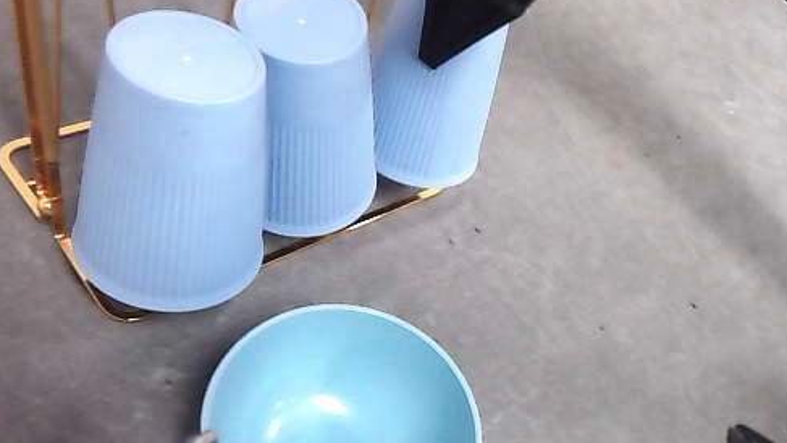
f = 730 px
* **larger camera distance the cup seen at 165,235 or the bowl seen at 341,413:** The bowl.
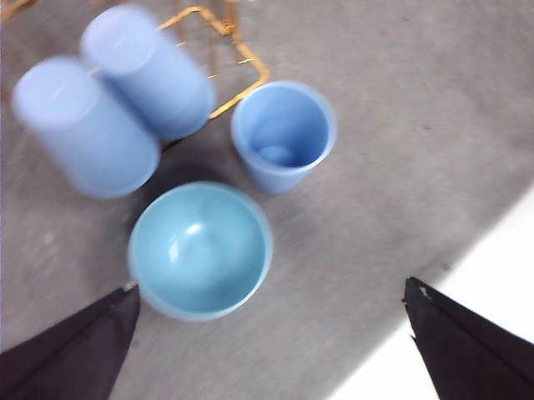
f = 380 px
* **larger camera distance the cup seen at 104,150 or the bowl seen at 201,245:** The bowl.
